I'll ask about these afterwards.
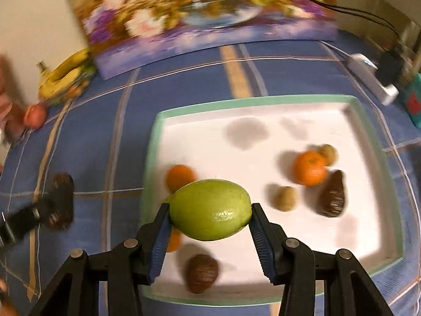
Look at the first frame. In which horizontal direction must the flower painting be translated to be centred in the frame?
Right.
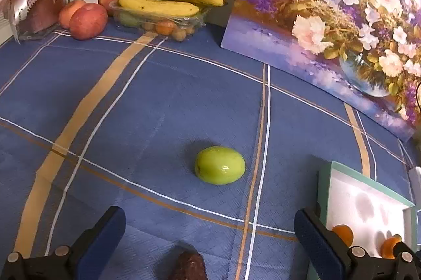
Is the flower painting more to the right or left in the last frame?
Right.
